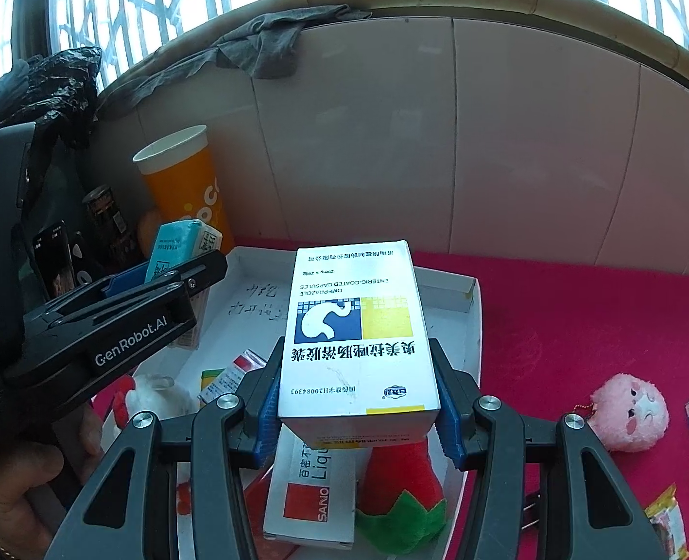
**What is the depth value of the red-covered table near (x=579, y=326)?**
0.220 m

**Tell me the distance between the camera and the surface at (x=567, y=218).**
0.251 m

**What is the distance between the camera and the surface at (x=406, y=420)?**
0.084 m

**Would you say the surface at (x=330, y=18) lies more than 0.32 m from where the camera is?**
no

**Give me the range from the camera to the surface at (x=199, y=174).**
0.260 m

